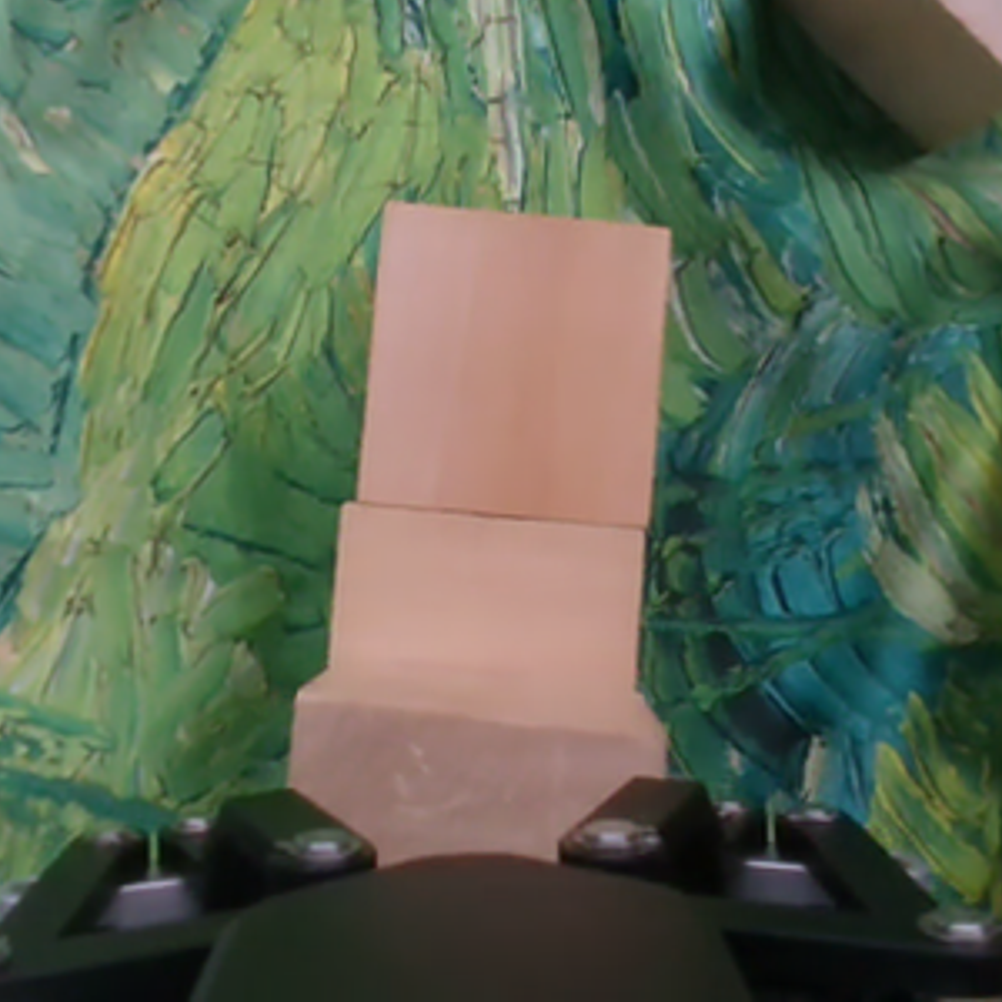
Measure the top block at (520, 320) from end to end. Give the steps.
Actual size ≈ 6.0 cm
Opposite edges: (502, 517), (530, 214)
Size in pixels = sqrt((530 - 502)^2 + (517 - 214)^2) = 304 px
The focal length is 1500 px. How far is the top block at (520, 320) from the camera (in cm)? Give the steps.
Distance = focal length * actual size / size in pixels = 1500 * 6.0 / 304 = 29.6 cm
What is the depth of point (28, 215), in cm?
34.8
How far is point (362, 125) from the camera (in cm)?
35.6
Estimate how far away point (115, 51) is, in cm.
35.2
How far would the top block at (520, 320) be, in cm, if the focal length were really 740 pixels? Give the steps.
Distance = focal length * actual size / size in pixels = 740 * 6.0 / 304 = 14.6 cm
